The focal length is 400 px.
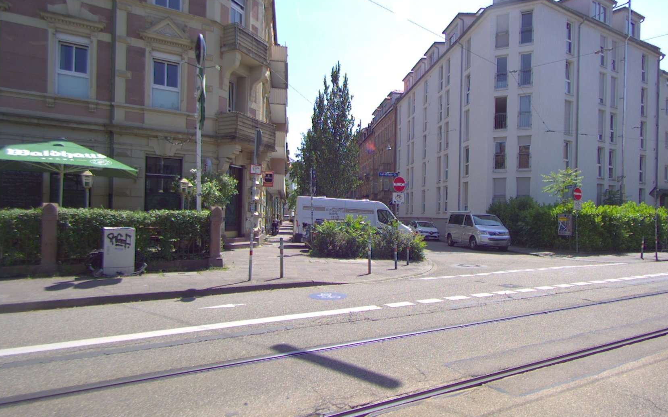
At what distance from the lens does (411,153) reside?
4392cm

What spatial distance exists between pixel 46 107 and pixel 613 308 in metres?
16.6

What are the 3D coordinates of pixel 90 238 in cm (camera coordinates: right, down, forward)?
(-557, 65, 929)

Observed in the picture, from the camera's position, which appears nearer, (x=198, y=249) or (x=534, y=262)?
(x=198, y=249)

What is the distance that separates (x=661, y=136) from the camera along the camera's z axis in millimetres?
34381

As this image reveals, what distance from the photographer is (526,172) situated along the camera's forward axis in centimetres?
2591

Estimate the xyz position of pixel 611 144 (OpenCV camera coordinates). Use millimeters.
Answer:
(21650, -4828, 30244)

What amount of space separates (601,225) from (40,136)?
74.6 feet

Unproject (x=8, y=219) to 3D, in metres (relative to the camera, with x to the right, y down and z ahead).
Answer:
(-6.79, 0.22, 8.53)

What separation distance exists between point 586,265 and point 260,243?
40.7 feet

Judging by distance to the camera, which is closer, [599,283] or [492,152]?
[599,283]

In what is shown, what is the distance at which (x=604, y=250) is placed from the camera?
1807 cm

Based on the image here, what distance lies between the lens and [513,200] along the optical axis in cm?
2380

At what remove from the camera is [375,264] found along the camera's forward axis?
11443mm

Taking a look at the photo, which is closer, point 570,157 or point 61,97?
point 61,97

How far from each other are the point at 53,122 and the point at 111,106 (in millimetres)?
1830

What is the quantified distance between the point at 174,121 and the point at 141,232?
22.3 ft

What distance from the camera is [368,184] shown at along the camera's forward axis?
2439 inches

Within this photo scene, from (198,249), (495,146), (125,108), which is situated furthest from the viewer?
(495,146)

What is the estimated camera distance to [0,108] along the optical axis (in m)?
12.9

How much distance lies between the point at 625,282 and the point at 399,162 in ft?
131

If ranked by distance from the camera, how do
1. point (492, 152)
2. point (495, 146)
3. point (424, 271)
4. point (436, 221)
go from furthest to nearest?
point (436, 221)
point (495, 146)
point (492, 152)
point (424, 271)

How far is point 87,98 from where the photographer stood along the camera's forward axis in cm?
1407
